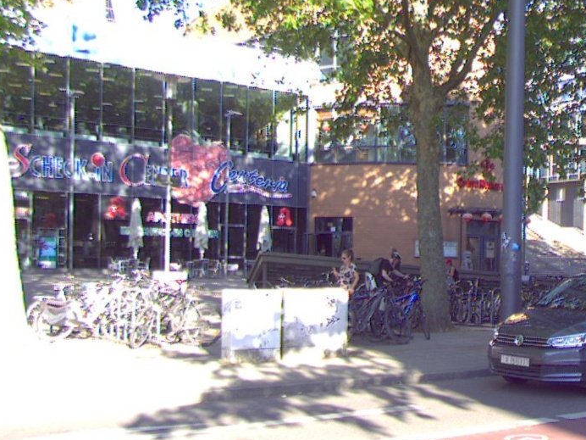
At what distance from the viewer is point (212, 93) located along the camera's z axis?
49.5m

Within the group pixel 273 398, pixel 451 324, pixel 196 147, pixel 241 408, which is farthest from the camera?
pixel 196 147

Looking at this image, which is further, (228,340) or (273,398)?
(228,340)

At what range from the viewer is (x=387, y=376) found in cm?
1131

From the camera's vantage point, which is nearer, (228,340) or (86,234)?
(228,340)

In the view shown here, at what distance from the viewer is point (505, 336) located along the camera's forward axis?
35.4 feet

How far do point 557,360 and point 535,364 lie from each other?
514mm

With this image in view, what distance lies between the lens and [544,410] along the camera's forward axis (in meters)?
8.83

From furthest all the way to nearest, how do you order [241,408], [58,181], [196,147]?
[196,147] > [58,181] > [241,408]

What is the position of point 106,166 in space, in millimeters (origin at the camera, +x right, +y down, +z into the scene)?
(-8636, -2370, 42111)

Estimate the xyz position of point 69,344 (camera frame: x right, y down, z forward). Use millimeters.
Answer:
(-3592, 1986, 14454)

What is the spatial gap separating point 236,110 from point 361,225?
8692 mm

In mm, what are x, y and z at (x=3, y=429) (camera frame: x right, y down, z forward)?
(-2615, 1865, 8187)

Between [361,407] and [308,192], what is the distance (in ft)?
125

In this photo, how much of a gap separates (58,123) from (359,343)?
3120 centimetres

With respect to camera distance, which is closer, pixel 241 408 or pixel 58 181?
pixel 241 408

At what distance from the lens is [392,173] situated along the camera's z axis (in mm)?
44981

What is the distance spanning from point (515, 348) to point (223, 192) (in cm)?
3502

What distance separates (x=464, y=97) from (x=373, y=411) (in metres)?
10.7

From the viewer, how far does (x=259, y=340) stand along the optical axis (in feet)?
40.4

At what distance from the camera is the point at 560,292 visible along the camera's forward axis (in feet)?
38.6

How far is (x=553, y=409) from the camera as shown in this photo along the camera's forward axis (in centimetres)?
905

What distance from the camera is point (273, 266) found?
2983cm
